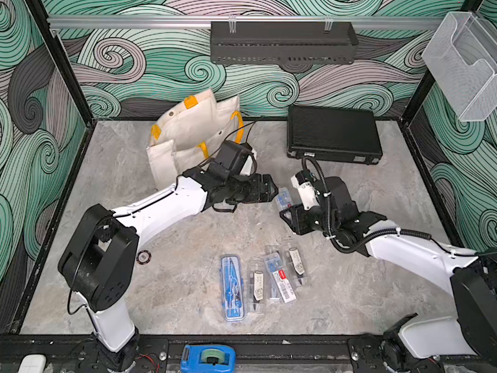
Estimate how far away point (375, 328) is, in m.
0.796
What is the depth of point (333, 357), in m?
0.759
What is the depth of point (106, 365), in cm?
68.4
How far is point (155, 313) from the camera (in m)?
0.812
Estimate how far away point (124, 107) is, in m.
1.226
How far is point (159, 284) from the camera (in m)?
0.857
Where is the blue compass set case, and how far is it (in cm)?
(232, 277), 85.2 cm
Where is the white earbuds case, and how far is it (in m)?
(31, 368), 0.718 m
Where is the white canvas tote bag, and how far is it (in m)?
(193, 131), 1.070 m
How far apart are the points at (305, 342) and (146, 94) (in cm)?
91.8
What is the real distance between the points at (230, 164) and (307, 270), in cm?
39.4
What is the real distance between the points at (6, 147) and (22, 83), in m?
0.183
